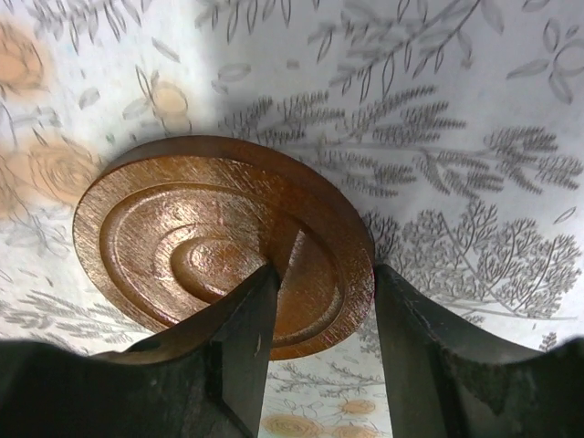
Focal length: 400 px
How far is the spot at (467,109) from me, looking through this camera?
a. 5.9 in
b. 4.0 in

b

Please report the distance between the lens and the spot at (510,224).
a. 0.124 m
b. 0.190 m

a

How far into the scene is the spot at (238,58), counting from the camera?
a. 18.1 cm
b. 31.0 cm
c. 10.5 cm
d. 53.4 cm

c

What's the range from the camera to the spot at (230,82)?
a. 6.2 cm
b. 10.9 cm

b

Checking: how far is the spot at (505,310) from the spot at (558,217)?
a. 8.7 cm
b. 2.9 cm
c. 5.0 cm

c

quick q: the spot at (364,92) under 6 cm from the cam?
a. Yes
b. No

b

